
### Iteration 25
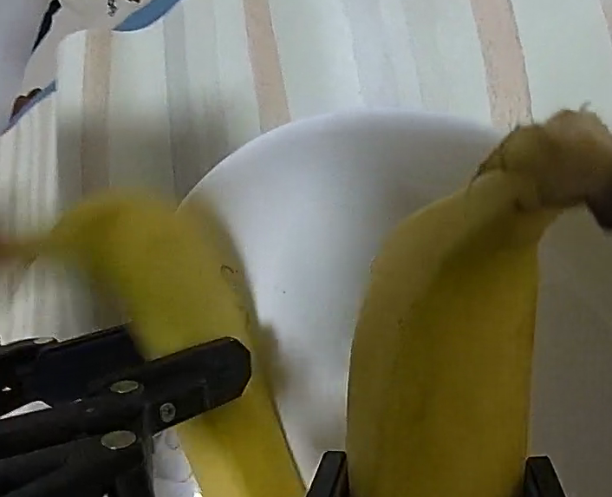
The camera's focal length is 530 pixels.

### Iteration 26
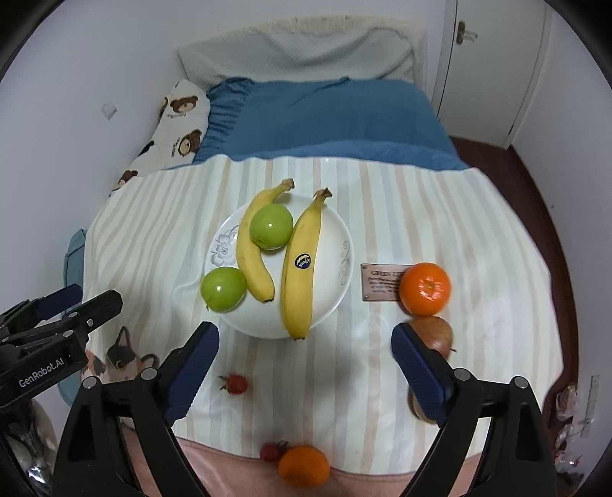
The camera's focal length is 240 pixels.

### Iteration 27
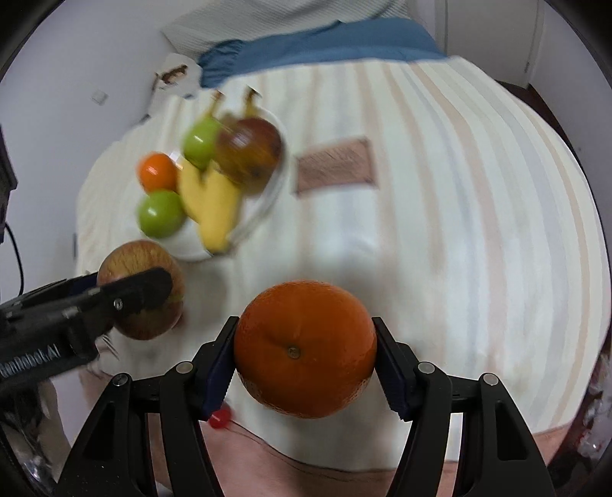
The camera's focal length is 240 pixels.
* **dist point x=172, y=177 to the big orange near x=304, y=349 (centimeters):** 25.7
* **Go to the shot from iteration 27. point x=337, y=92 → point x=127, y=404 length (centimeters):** 29.3
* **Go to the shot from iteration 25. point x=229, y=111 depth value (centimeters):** 16.7
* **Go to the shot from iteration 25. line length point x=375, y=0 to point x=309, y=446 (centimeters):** 12.9
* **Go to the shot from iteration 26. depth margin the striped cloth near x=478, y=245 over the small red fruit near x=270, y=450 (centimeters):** 4.3
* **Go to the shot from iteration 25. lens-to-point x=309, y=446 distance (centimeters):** 14.8
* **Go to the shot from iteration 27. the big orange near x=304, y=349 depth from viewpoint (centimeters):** 8.0
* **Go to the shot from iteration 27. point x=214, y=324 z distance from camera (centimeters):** 19.2
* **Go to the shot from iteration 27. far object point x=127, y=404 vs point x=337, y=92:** point x=337, y=92
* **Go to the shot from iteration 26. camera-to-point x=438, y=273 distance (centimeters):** 22.0
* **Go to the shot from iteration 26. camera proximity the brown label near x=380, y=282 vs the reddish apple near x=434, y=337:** reddish apple
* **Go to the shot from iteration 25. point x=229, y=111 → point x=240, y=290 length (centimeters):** 5.7
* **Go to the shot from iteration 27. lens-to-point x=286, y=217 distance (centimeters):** 18.5
